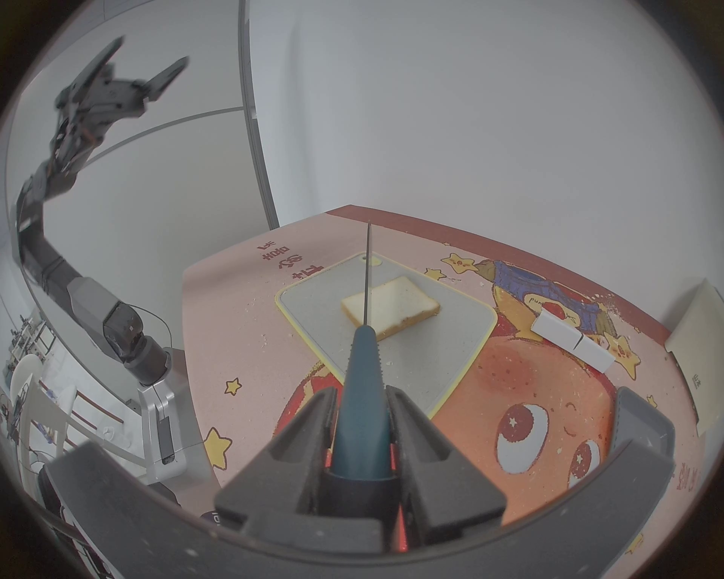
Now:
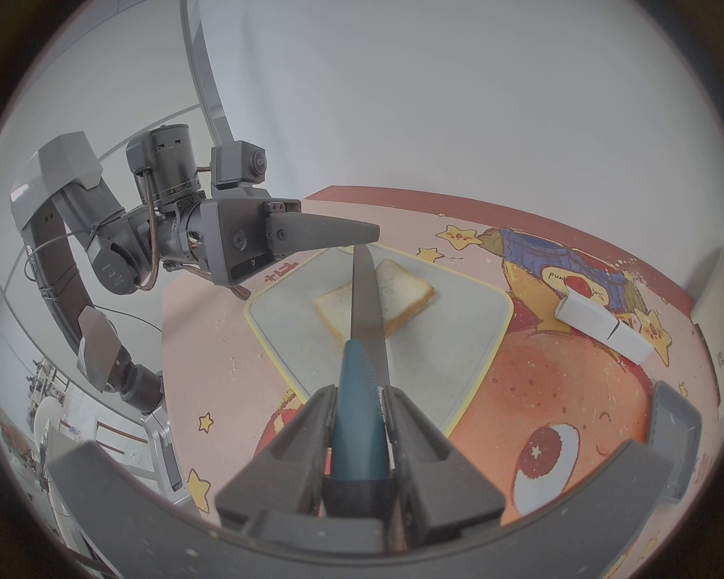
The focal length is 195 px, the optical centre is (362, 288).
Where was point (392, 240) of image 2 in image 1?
[404, 259]
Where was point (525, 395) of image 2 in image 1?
[503, 380]
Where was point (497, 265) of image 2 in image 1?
[488, 288]
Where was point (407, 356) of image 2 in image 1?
[415, 344]
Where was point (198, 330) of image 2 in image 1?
[225, 310]
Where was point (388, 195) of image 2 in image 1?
[402, 221]
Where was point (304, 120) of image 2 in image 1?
[335, 141]
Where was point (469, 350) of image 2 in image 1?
[461, 344]
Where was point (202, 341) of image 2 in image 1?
[230, 319]
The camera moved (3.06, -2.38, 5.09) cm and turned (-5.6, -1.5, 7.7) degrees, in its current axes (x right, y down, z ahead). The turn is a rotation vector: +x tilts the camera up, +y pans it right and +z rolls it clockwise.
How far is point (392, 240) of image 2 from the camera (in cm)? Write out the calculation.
Same point in image 1: (404, 259)
Lens distortion: small
Corrected for the turn = (404, 259) rotated by (5.6, 1.5, -7.7) degrees = (405, 233)
Parallax in x = 405 - 392 = 13 px
Pixels from centre = 405 - 362 = 43 px
Depth = (focal length * move right - pixels from centre * move ahead) / parallax = (195 * 3.06 - 43 * 5.09) / 13 = (596.7 - 218.87) / 13 = 377.83 / 13 = 29.1 cm
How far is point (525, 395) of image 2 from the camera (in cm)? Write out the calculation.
Same point in image 1: (503, 380)
Lens distortion: too large to triangulate
Depth ~ 10.5 cm
